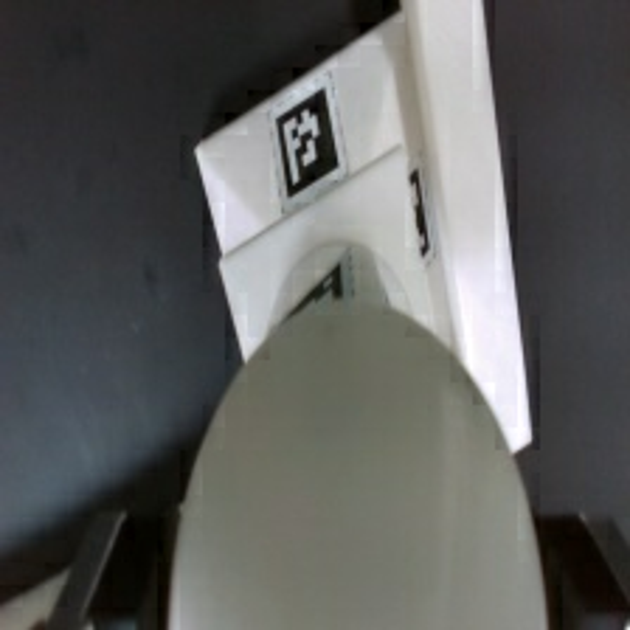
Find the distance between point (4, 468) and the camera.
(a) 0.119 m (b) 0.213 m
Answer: b
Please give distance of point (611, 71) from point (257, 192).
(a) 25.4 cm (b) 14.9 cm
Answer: b
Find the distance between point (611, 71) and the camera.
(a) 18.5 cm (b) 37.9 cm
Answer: a
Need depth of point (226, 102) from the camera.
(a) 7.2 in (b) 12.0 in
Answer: a
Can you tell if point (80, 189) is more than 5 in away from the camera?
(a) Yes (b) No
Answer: a
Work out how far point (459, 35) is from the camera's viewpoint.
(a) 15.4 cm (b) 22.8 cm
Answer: a
